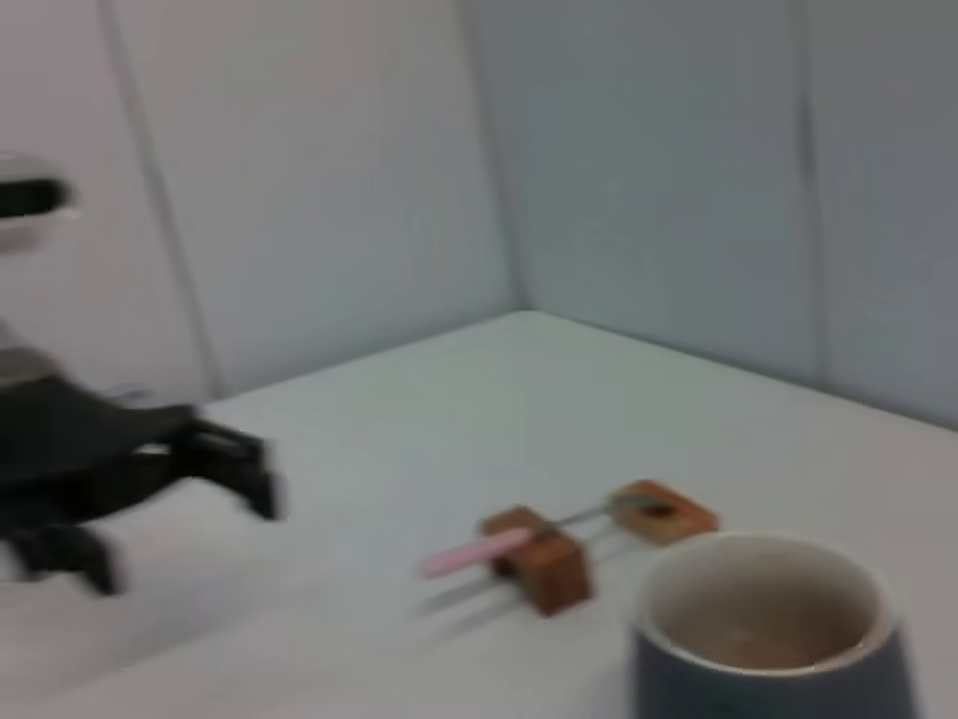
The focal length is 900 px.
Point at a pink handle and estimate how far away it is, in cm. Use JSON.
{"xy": [490, 547], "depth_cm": 44.8}
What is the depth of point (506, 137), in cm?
91.1
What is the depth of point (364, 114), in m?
0.89
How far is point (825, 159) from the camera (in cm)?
57.8
